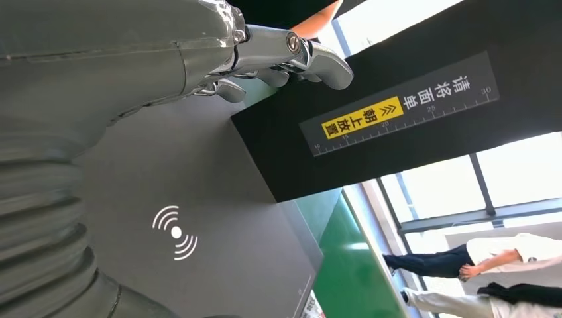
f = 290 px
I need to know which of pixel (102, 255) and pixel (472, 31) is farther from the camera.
Pixel (472, 31).
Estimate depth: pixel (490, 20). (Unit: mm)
250 mm.
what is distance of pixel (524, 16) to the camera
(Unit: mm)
241 mm.
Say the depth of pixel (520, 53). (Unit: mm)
250 mm.
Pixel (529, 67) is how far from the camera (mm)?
251 mm.
